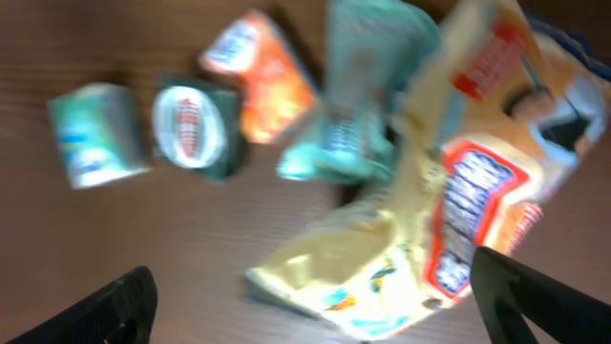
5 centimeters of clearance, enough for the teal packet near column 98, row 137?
Nope.

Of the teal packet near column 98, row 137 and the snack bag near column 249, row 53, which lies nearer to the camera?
The snack bag is nearer.

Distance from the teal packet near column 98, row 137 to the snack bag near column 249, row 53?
Best guess: 135 millimeters.

